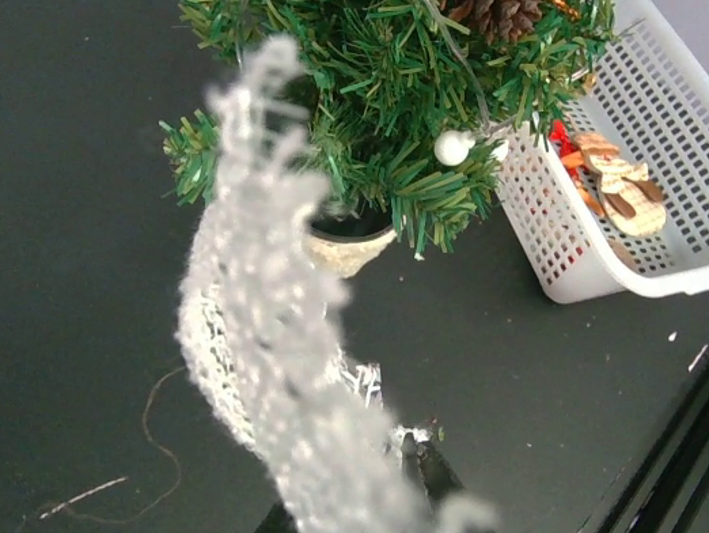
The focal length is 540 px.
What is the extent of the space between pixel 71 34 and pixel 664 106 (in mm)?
552

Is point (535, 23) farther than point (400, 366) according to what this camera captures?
No

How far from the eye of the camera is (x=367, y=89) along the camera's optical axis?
0.688 ft

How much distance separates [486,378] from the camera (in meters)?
0.391

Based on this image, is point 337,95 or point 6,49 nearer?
point 337,95

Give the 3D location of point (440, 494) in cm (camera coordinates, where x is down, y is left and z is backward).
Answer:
(3.1, -1.2, -7.1)

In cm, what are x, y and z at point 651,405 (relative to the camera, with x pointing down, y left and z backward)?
(11.5, -24.6, -42.5)

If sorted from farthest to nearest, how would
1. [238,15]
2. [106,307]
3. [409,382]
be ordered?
[409,382], [106,307], [238,15]

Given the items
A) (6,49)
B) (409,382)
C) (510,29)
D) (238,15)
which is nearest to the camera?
(510,29)

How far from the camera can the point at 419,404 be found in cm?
36.4

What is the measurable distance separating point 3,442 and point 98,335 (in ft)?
0.240

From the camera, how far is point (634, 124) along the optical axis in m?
0.560

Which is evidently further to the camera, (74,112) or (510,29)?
(74,112)

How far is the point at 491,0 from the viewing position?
0.178 metres

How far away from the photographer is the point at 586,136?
21.49 inches

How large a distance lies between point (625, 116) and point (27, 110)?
1.829ft

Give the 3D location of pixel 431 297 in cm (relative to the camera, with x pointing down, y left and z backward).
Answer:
(2.4, -6.0, -41.0)

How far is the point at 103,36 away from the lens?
43.8 centimetres

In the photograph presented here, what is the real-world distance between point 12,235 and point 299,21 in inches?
9.59

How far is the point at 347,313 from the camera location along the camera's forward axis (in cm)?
38.2

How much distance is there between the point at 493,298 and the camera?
42.9cm

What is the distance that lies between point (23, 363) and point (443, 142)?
0.261 meters

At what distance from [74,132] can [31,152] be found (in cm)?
3.2
